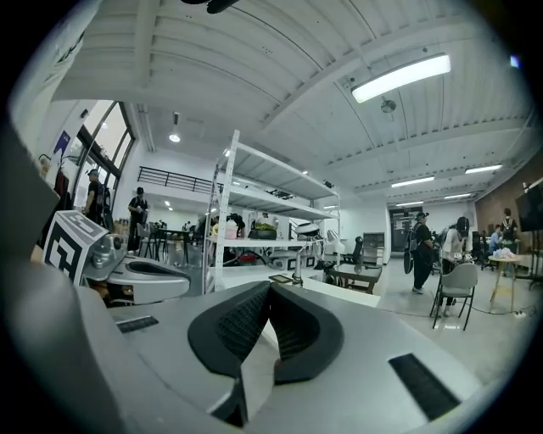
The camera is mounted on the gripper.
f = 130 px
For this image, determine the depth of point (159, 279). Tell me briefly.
I'd estimate 114 millimeters.
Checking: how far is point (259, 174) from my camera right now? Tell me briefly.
Roughly 1572 millimeters from the viewpoint.
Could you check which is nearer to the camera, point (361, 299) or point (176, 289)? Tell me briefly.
Point (176, 289) is closer to the camera.
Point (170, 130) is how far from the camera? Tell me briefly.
About 3583 millimeters.
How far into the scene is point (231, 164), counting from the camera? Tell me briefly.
It's 940 millimeters away.
